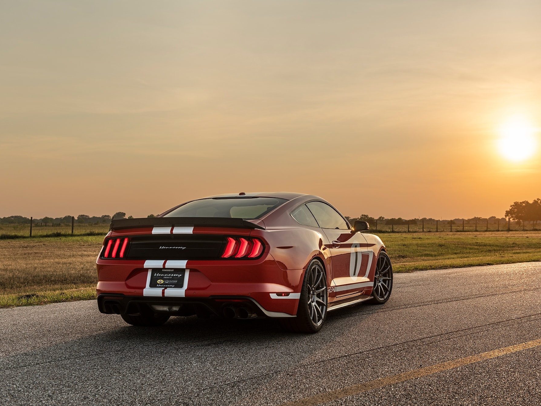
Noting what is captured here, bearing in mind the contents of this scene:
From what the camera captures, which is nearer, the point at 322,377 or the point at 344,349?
the point at 322,377

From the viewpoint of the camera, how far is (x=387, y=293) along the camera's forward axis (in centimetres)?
802

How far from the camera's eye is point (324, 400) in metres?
3.48

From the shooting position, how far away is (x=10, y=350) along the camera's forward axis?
4949 millimetres

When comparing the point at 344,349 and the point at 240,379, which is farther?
the point at 344,349

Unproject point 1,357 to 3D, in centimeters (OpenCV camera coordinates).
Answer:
(-230, 132, 472)

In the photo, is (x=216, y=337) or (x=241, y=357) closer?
(x=241, y=357)

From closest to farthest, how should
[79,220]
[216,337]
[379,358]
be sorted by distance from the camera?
[379,358]
[216,337]
[79,220]

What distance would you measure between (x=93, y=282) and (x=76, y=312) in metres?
7.28

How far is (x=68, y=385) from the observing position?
386 centimetres

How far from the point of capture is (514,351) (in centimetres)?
482

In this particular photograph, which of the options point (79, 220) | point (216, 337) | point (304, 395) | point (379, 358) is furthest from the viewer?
point (79, 220)

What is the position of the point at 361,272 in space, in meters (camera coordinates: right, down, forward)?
(1.21, 0.92, 7.20)

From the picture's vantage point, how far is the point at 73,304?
26.4 ft

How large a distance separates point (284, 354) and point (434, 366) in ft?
4.20

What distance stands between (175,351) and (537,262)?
47.7ft

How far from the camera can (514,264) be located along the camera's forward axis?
1534 cm

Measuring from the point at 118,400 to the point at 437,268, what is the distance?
12.1 metres

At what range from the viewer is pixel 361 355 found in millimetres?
4677

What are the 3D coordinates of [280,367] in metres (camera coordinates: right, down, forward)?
(0.08, 1.30, 4.31)

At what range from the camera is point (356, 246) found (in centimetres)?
713

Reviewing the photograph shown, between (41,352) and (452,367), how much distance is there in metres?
3.52

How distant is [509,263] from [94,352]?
1418 cm
